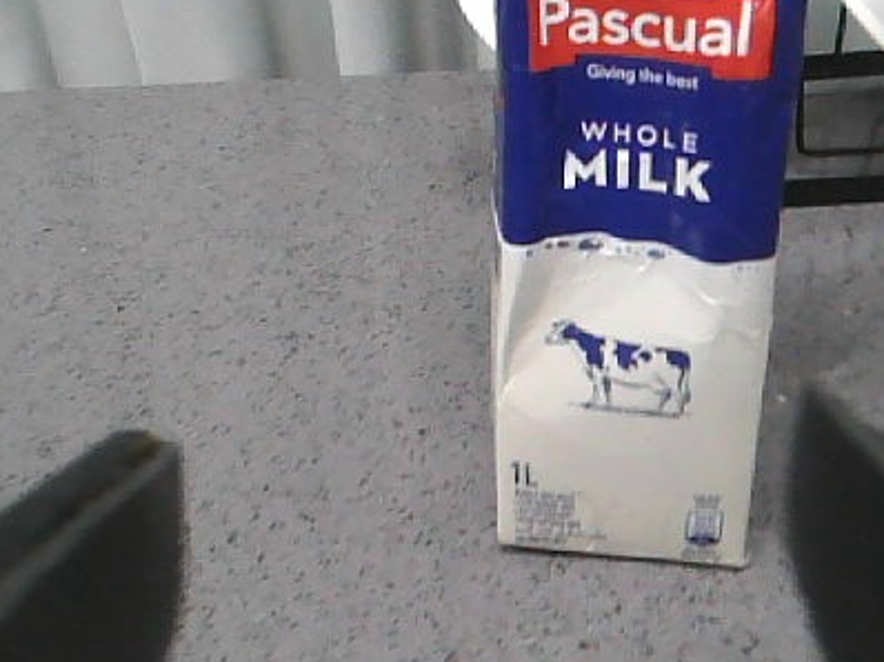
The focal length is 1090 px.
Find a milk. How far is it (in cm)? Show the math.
Position in the image: (649, 23)
Edge pixels: (496, 178), (780, 178)
Size in the image = 780 - 496 = 284 px
Actual size: about 6.7 cm
Depth = focal length * actual size / size in the image = 1090 * 6.7 / 284 = 25.7 cm
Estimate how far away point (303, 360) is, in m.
0.425
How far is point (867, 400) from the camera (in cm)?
38.8
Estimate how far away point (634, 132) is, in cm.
25.7
